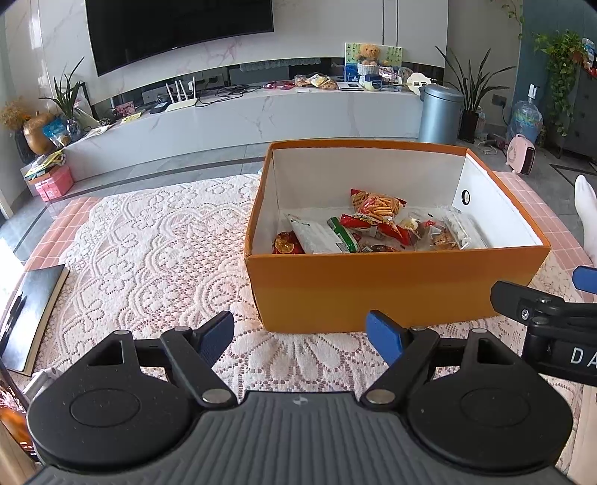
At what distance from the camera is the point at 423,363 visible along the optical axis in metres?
0.08

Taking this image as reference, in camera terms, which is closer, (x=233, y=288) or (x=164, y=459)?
(x=164, y=459)

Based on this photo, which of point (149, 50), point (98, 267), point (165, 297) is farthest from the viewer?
point (149, 50)

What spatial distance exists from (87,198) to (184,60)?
138.5cm

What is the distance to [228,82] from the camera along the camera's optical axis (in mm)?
1563

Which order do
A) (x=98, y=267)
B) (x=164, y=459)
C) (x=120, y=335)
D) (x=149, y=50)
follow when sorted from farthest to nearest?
(x=149, y=50), (x=98, y=267), (x=120, y=335), (x=164, y=459)

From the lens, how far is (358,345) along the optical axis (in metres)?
0.27

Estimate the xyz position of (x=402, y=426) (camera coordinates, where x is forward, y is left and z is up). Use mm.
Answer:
(49, -23, -39)

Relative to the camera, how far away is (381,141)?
342 mm

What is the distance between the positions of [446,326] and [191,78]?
74.14 inches

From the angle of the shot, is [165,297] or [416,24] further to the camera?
[416,24]

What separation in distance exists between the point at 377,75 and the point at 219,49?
0.99 metres

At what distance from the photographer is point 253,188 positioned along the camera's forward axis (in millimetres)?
475

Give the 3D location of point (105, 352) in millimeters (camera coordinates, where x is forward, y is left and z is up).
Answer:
(73, 66, -35)

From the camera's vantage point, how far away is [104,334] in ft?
0.91

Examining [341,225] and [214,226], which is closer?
[341,225]

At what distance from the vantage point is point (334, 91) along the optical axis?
1405 millimetres

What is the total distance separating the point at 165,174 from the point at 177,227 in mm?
1243

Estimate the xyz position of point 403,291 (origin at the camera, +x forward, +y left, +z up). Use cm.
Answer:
(22.6, -8.8, -3.6)

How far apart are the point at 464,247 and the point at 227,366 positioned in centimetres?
30.1

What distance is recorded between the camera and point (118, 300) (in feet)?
1.03

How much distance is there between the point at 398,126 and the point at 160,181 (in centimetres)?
146.5

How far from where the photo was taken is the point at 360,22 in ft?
4.19
